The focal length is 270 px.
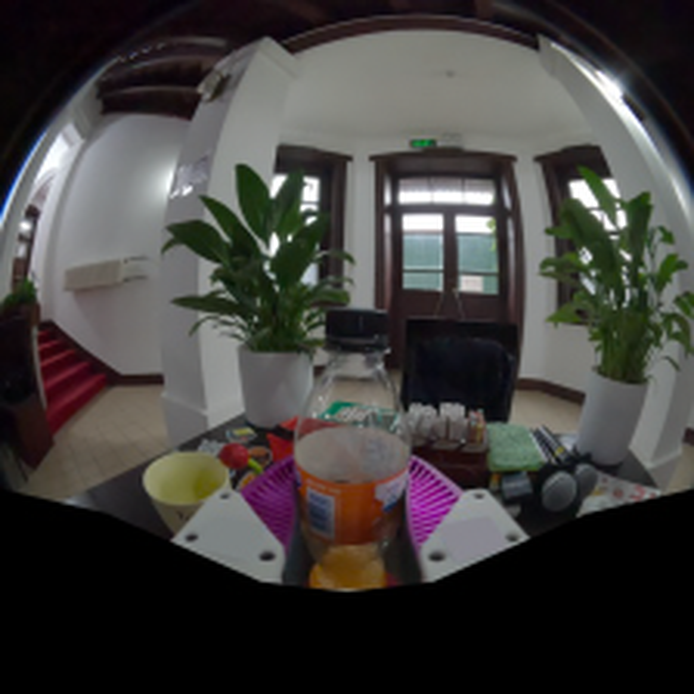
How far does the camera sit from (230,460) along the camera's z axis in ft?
0.749

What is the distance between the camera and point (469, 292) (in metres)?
3.253

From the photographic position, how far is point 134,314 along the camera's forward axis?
2.416m

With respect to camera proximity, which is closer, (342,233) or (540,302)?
(540,302)

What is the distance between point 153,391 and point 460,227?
14.101 feet

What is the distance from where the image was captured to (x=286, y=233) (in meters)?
0.469

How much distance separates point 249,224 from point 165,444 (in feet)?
5.867

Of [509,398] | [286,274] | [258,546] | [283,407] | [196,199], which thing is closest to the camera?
[258,546]

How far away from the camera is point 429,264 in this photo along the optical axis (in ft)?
11.118

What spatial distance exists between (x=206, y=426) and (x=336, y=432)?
126.2cm

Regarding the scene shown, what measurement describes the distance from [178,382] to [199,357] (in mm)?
273

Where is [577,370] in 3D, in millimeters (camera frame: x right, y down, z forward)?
(2702, 292, 2292)

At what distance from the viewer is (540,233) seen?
242.1 centimetres

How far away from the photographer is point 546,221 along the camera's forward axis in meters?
2.340

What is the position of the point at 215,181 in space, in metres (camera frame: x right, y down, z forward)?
(-0.638, -0.785, 0.996)

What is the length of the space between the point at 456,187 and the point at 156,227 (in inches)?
153.14

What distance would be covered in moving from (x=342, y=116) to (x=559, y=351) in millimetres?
3873

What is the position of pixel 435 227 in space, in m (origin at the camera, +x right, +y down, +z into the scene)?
(1.159, -1.579, 3.259)

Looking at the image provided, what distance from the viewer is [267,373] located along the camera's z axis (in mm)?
477

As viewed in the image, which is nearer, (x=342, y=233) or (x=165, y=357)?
(x=165, y=357)

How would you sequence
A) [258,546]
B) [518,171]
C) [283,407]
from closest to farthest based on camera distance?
[258,546] < [283,407] < [518,171]

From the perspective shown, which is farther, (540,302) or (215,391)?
(540,302)

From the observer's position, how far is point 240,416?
547mm
